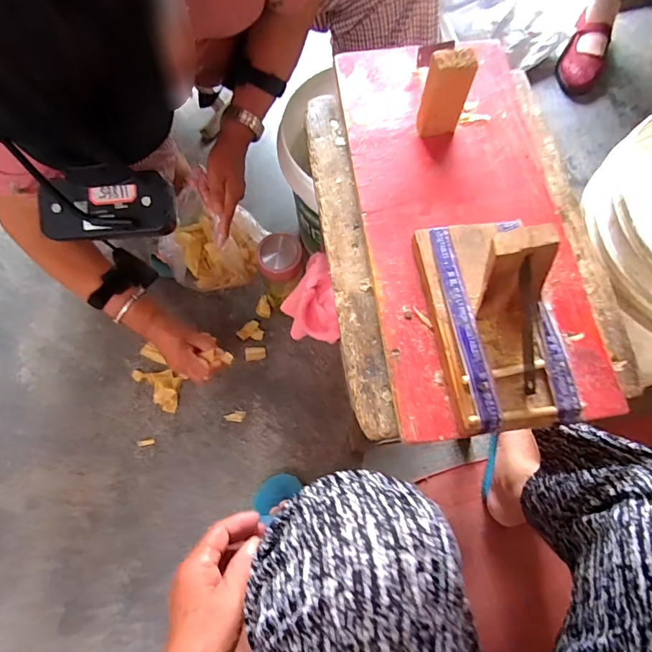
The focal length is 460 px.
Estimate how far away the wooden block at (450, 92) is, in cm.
39.0
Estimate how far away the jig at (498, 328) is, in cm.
31.4
